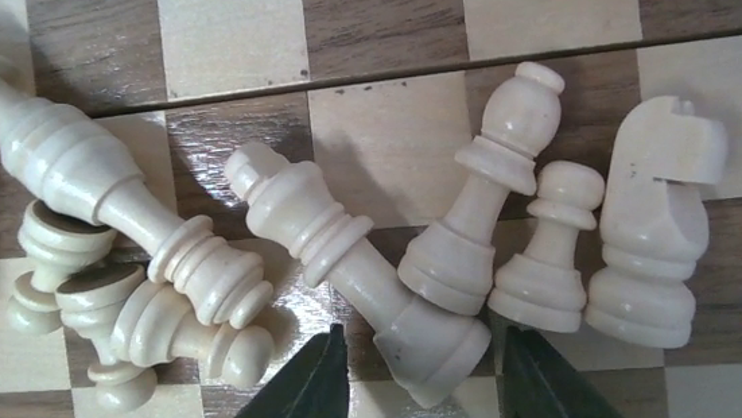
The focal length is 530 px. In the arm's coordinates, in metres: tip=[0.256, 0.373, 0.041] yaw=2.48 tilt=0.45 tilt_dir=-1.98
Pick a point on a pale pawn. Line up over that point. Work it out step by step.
Pale pawn: at (537, 291)
Going straight down, the gripper lands at: (426, 359)
Error right in the picture ≈ 0.019 m
Error up in the picture ≈ 0.015 m
Picture right, in the arm's axes = (cos(yaw), sin(yaw)) = (cos(2.48), sin(2.48)) = (-0.789, 0.614)
Picture up, in the arm's axes = (-sin(yaw), cos(yaw)) = (-0.614, -0.789)
Move = error right · picture right + error up · picture up = 0.019 · (-0.789, 0.614) + 0.015 · (-0.614, -0.789) = (-0.024, 0.000) m
Goal = tip + move = (0.256, 0.373) + (-0.024, 0.000) = (0.232, 0.373) m
Distance to move = √((-0.024)² + 0.000²) = 0.024 m
Lined up already (within 0.02 m)? 0.024 ≥ 0.02, so no
